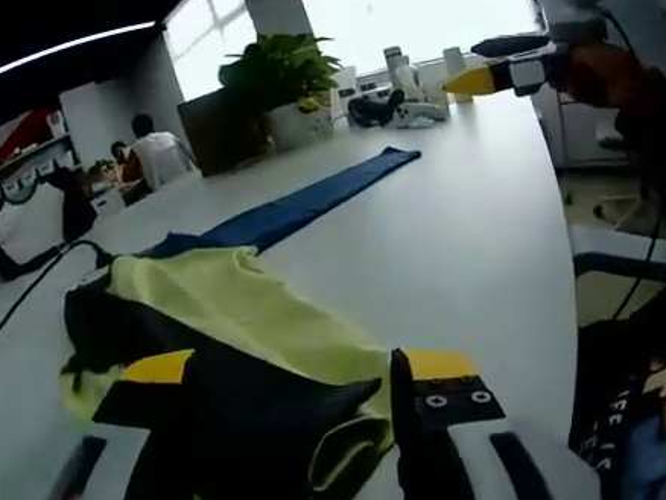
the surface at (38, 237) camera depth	72.4 cm
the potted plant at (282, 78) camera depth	77.6 cm
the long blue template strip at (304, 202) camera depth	41.4 cm
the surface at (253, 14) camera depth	235.8 cm
